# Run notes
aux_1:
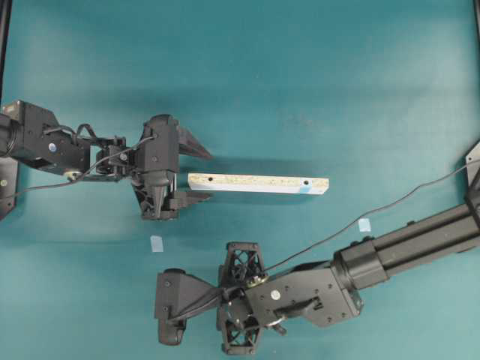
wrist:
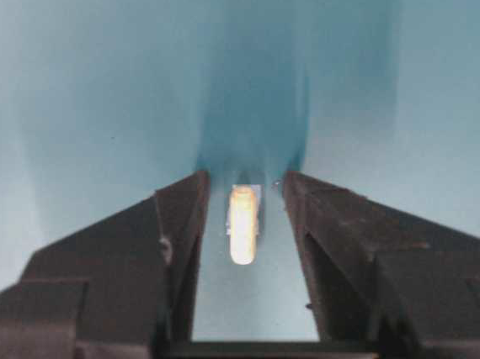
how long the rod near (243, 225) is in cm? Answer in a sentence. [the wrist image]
The overall length of the rod near (243, 225) works out to 2.4 cm.
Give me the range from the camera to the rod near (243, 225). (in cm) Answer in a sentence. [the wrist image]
The rod near (243, 225) is at a depth of 15.8 cm.
